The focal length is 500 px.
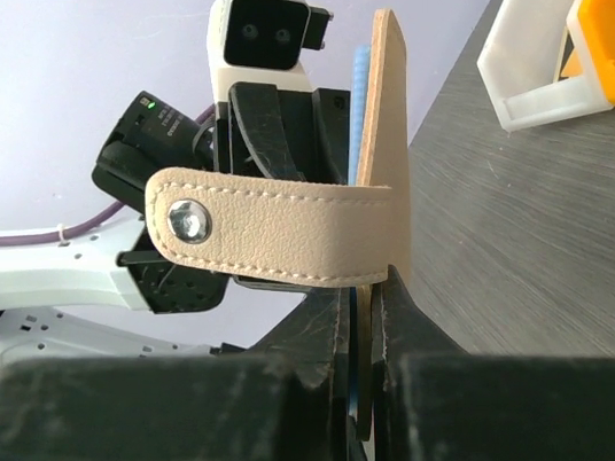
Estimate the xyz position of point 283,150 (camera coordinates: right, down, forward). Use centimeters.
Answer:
(-1.0, -3.7, 23.5)

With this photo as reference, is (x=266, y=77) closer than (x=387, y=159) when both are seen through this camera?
No

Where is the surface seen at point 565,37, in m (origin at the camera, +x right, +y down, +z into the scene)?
(0.228, -0.172, 0.408)

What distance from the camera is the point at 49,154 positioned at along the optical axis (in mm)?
738

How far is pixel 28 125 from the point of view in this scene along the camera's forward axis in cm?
72.5

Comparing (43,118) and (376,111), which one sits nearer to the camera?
(376,111)

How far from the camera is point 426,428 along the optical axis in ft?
0.10

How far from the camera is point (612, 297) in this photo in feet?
0.92

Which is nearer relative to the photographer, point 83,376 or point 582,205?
point 83,376

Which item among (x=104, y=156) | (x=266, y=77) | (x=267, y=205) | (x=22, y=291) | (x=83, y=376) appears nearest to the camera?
(x=83, y=376)

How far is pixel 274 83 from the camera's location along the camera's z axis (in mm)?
282

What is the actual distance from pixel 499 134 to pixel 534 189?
10.8cm

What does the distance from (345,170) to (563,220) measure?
20.3cm

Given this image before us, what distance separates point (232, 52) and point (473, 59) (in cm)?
45.8

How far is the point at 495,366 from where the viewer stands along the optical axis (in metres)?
0.03

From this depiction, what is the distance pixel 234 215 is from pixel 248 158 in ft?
0.49

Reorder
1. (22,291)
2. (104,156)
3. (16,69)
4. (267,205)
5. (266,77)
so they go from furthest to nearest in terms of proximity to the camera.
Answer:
(16,69) > (22,291) > (104,156) > (266,77) > (267,205)

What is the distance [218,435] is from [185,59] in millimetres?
746

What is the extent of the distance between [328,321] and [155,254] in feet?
0.97

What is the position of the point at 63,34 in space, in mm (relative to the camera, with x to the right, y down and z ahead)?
(-320, -260, 693)

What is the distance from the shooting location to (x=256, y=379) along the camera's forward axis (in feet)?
0.11

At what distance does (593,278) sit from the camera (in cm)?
30.0

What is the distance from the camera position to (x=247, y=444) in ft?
0.10
